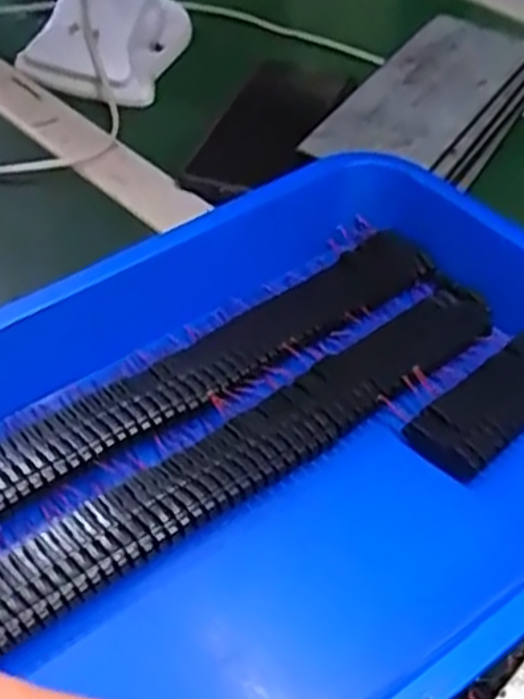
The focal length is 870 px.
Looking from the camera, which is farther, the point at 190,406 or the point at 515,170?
the point at 515,170

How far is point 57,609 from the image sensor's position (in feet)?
1.102

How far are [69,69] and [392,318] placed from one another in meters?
0.328

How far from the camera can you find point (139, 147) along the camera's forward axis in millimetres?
608

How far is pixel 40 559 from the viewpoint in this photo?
0.351 m

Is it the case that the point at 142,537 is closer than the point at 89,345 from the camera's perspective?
Yes

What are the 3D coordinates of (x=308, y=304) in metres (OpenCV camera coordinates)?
(0.024, -0.023, 0.467)

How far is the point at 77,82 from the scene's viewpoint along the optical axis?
0.643m

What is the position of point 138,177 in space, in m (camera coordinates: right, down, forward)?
(-0.081, -0.110, 0.581)

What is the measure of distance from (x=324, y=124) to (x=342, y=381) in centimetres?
21.9

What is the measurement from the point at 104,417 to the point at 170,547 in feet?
0.250

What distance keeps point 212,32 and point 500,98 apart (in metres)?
0.261

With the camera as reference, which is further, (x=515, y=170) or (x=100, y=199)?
(x=515, y=170)

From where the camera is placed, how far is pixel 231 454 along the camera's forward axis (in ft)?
1.282

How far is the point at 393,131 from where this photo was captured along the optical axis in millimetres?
577

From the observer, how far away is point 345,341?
45.8 cm

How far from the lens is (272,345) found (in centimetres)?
44.6

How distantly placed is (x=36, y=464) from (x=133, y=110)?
0.333 metres

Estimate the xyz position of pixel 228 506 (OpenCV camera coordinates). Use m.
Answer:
(-0.015, 0.069, 0.376)

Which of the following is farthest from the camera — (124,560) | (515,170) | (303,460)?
(515,170)

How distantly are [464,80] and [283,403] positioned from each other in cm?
31.2

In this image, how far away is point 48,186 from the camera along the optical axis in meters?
0.558

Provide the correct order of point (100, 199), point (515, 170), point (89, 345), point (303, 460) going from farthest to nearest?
point (515, 170) > point (100, 199) > point (89, 345) > point (303, 460)
